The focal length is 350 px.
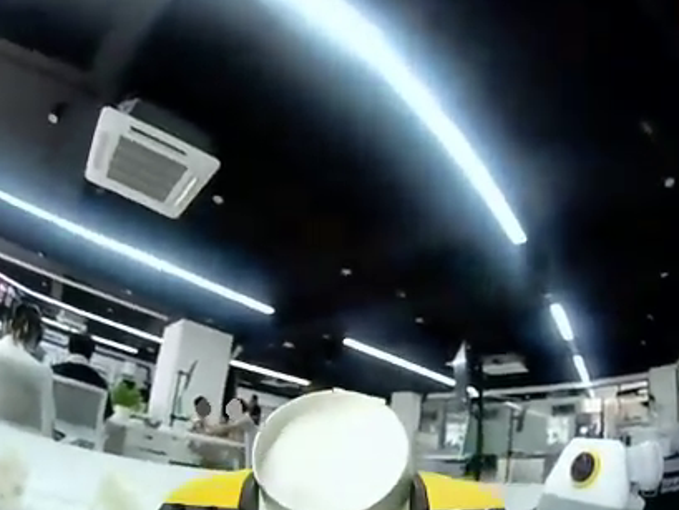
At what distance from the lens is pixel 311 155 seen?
238.6 cm

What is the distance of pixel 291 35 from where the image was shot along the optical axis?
1658 mm

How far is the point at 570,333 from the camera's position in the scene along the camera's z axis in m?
3.973

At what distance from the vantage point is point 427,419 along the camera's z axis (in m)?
4.816

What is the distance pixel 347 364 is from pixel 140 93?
180.55 inches

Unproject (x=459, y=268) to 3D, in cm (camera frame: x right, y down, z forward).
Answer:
(115.3, 10.5, 327.5)

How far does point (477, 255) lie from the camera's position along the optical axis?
3065 mm

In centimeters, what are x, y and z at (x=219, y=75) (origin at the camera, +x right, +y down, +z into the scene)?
(-71.8, -113.2, 188.4)

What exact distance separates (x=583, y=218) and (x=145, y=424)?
3.899 m

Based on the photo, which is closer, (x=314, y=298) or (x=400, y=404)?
(x=314, y=298)

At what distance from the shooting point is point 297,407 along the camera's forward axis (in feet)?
0.390

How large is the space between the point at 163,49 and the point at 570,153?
2.671m

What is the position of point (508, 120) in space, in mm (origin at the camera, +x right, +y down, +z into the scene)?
(1024, -873, 1892)

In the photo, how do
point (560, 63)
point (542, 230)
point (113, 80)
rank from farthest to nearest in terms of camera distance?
point (542, 230)
point (113, 80)
point (560, 63)

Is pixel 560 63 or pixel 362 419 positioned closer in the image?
pixel 362 419

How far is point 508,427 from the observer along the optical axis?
12.939ft

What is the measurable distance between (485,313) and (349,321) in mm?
1746

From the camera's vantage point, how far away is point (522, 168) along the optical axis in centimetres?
217.4

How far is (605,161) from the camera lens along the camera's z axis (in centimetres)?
190.4

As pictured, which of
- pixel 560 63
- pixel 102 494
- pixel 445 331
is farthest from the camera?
pixel 445 331

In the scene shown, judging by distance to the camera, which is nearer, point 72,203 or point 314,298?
point 72,203

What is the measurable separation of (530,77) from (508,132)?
1.406ft

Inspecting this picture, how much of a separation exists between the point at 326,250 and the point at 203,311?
2.613 metres
